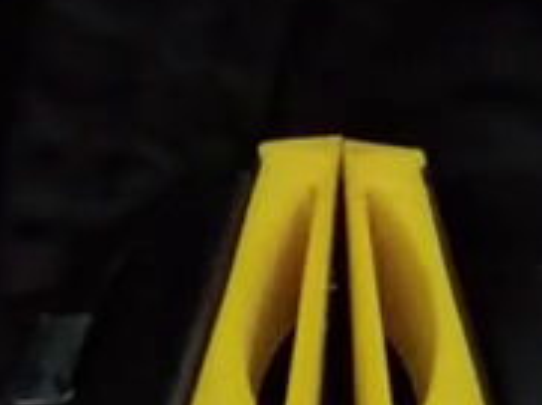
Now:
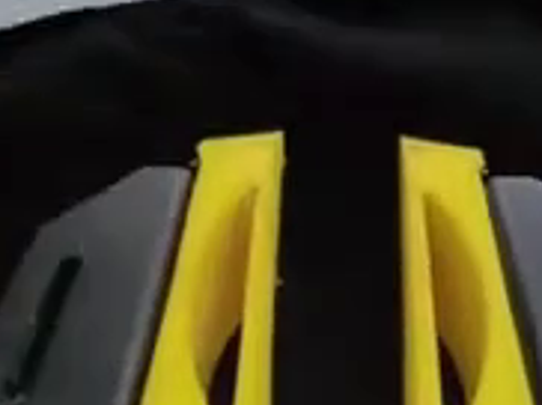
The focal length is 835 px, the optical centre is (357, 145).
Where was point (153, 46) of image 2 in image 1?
out of view
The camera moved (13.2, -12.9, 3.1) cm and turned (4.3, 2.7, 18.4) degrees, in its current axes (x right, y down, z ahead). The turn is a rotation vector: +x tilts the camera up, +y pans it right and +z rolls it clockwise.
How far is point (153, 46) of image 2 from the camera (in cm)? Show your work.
Match in image 1: out of view, so can't triangulate
Depth by eye ≈ 22.0 cm
